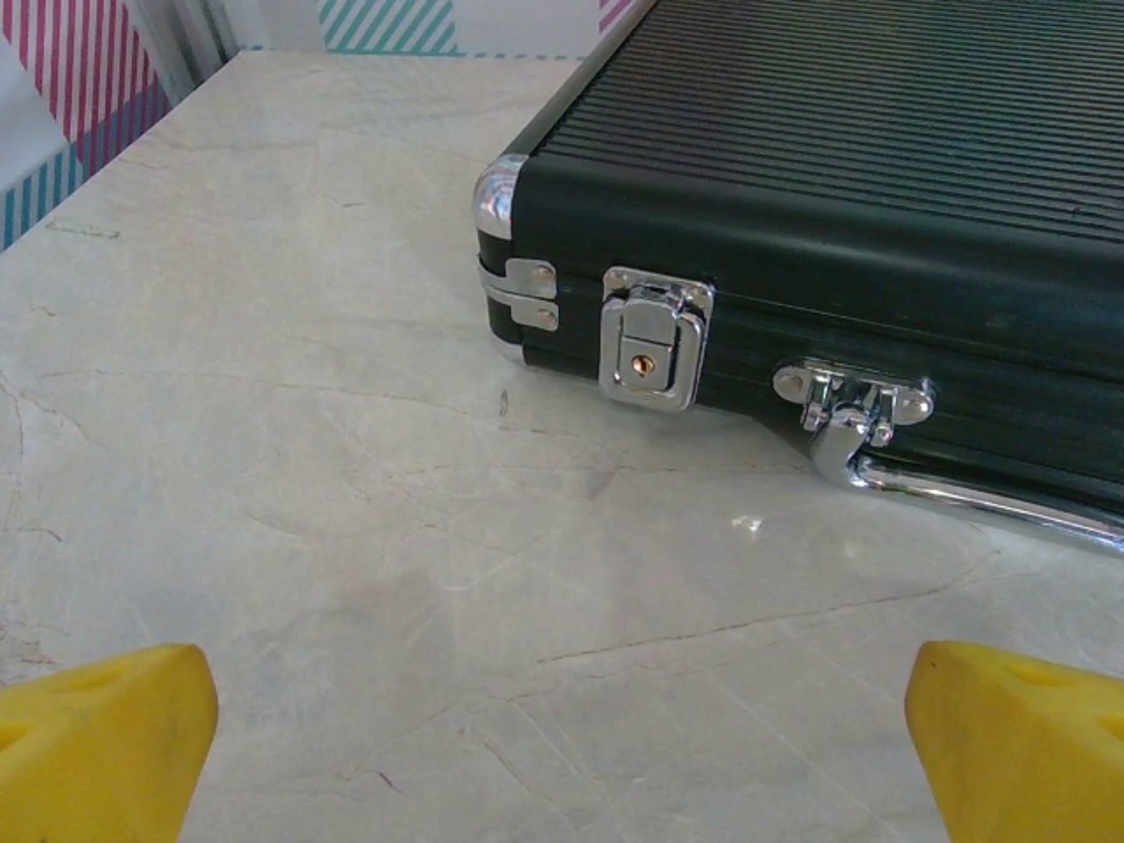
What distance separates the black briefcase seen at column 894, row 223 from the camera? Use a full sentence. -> In this image, the depth of the black briefcase seen at column 894, row 223 is roughly 14.7 cm.
